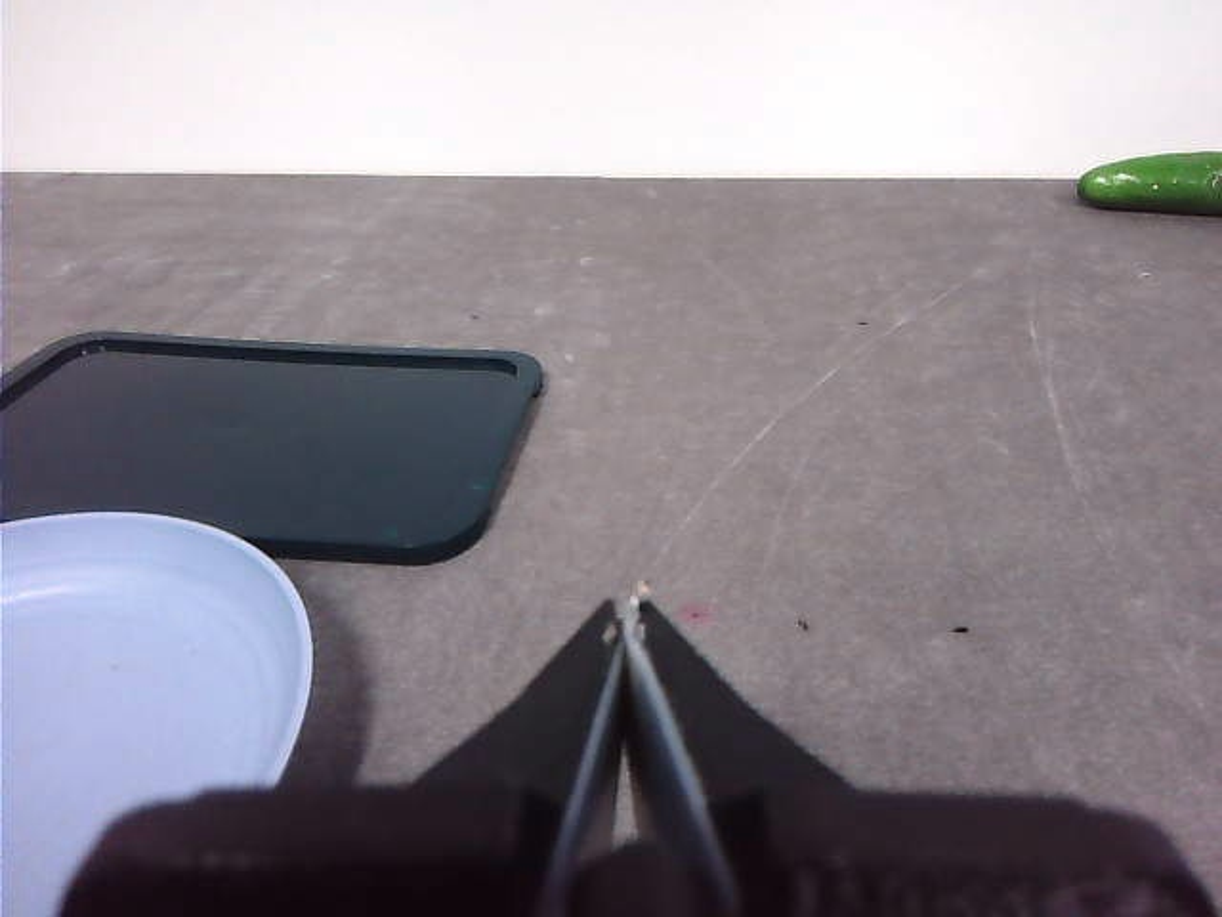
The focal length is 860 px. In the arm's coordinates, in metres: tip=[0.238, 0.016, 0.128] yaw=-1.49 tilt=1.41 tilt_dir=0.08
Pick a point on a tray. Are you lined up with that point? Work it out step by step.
Tray: at (268, 440)
Spot straight below the gripper: below the picture
Error right in the picture ≈ -0.160 m
Error up in the picture ≈ 0.247 m
Picture right, in the arm's axes = (cos(yaw), sin(yaw)) = (cos(-1.49), sin(-1.49)) = (0.081, -0.997)
Picture up, in the arm's axes = (-sin(yaw), cos(yaw)) = (0.997, 0.081)
Move = error right · picture right + error up · picture up = -0.160 · (0.081, -0.997) + 0.247 · (0.997, 0.081) = (0.233, 0.180) m
Target = tip + move = (0.238, 0.016) + (0.233, 0.180) = (0.471, 0.196) m
Length of the move = √(0.233² + 0.180²) = 0.294 m
Lined up (within 0.02 m)? 0.294 ≥ 0.02, so no
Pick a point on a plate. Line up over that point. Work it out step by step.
Plate: at (134, 648)
Spot straight below the gripper: below the picture
Error right in the picture ≈ -0.163 m
Error up in the picture ≈ 0.127 m
Picture right, in the arm's axes = (cos(yaw), sin(yaw)) = (cos(-1.49), sin(-1.49)) = (0.081, -0.997)
Picture up, in the arm's axes = (-sin(yaw), cos(yaw)) = (0.997, 0.081)
Move = error right · picture right + error up · picture up = -0.163 · (0.081, -0.997) + 0.127 · (0.997, 0.081) = (0.113, 0.173) m
Target = tip + move = (0.238, 0.016) + (0.113, 0.173) = (0.351, 0.189) m
Length of the move = √(0.113² + 0.173²) = 0.207 m
Lined up already (within 0.02 m)? 0.207 ≥ 0.02, so no
